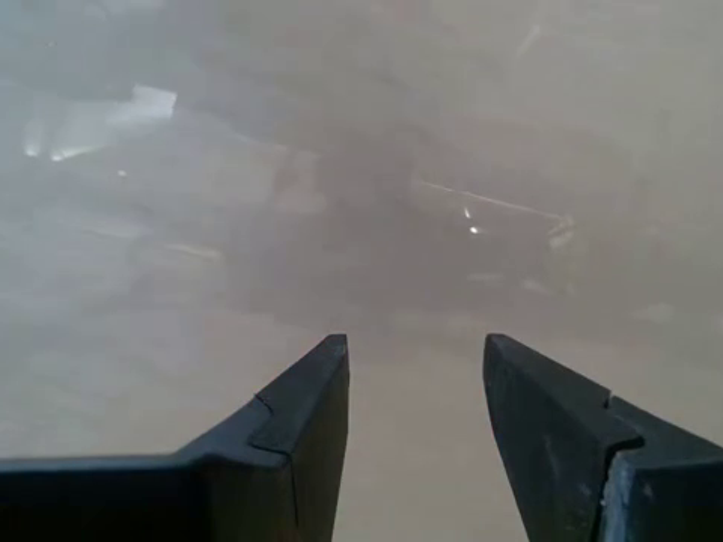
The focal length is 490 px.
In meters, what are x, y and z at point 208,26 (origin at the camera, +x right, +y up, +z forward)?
(-0.046, 0.074, 0.148)

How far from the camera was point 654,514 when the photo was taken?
5.0 centimetres

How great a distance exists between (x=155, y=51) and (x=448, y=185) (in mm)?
99

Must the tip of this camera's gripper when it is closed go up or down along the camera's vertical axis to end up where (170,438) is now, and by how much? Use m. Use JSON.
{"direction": "down", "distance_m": 0.041}

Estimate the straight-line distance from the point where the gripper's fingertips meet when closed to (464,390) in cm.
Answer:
6.8

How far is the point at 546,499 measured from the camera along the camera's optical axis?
0.075 metres

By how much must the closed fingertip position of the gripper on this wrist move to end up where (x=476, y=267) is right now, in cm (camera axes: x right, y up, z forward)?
(2.3, 2.0, 5.2)

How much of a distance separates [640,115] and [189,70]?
0.142 m

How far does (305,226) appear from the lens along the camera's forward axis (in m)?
0.159

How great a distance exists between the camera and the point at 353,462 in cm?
17.4

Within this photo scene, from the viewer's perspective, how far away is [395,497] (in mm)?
177

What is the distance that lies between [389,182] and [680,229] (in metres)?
0.098

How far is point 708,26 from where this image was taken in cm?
14.6

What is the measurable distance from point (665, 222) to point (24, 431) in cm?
23.0

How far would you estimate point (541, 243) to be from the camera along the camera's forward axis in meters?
0.159

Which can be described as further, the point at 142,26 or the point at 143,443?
the point at 143,443

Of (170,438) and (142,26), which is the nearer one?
(142,26)

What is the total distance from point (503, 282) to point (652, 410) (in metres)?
0.073

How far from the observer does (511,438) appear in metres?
0.088

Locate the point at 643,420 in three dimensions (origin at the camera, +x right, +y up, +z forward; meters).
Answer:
(0.039, -0.021, 0.066)

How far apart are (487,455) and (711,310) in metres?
0.092

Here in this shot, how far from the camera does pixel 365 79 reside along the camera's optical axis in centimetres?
15.1

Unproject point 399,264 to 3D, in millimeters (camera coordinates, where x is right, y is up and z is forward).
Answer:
(13, 2, 161)

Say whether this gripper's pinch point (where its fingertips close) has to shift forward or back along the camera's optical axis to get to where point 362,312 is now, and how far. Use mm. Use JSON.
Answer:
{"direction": "forward", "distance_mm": 56}
